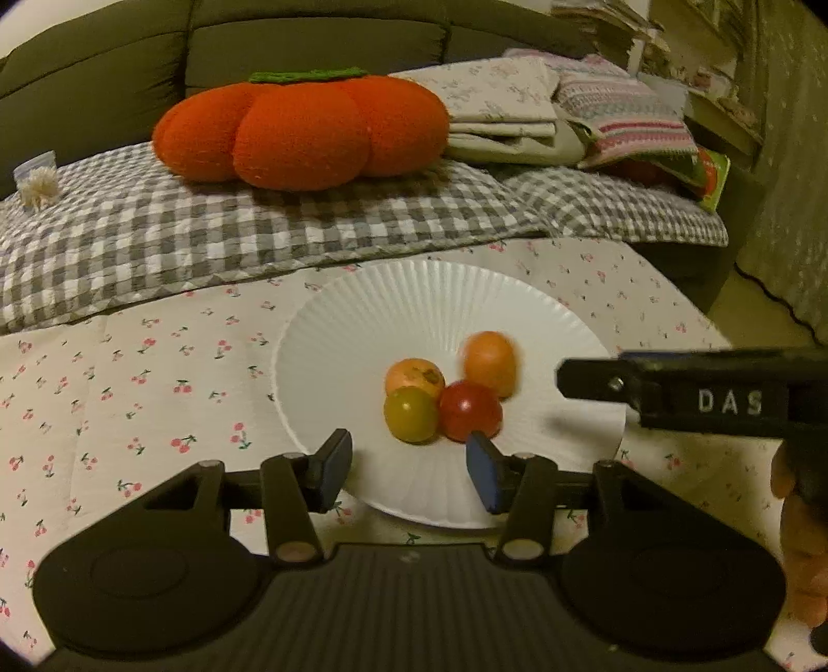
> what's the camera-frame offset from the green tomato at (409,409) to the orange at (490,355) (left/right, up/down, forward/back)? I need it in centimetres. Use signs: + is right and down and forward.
[4.9, -2.7, 3.2]
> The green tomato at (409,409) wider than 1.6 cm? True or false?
true
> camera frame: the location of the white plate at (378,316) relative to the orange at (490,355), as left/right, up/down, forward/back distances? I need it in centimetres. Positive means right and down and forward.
[-7.1, -2.7, 4.3]
